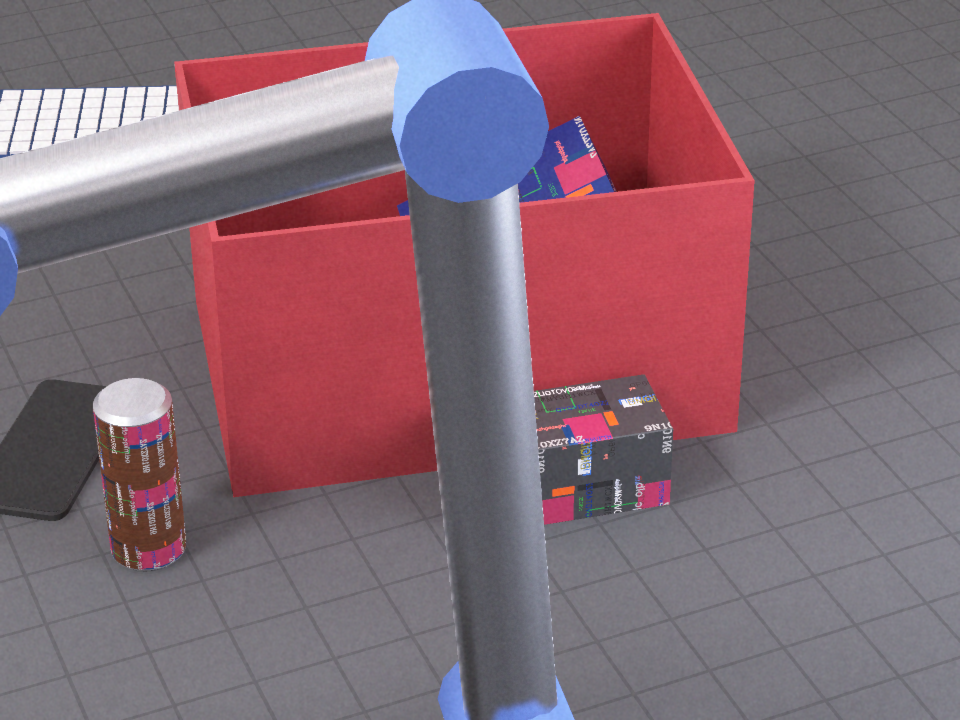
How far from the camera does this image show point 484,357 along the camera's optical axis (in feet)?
3.960

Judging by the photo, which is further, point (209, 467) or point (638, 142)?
point (638, 142)

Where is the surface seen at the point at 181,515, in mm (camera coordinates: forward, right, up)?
(1669, -208, -108)

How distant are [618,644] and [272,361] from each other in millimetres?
313

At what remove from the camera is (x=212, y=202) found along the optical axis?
1130 millimetres

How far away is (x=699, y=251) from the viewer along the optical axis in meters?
1.700

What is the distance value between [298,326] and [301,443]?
0.102m

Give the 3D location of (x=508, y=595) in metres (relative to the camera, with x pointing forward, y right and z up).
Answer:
(1.303, 0.015, -0.128)

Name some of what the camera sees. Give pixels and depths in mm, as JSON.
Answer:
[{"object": "phone", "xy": [49, 451], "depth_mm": 1774}]

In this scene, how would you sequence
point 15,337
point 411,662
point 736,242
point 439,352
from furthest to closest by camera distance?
point 15,337, point 736,242, point 411,662, point 439,352

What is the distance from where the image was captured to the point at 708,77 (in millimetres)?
2252

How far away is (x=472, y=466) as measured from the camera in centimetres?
125.0

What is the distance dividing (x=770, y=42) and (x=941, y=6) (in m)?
0.191

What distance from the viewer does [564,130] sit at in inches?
73.41

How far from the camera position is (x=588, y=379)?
1.745 m

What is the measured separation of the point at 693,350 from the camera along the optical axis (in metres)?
1.749

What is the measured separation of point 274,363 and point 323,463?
0.098m

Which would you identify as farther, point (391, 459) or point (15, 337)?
point (15, 337)
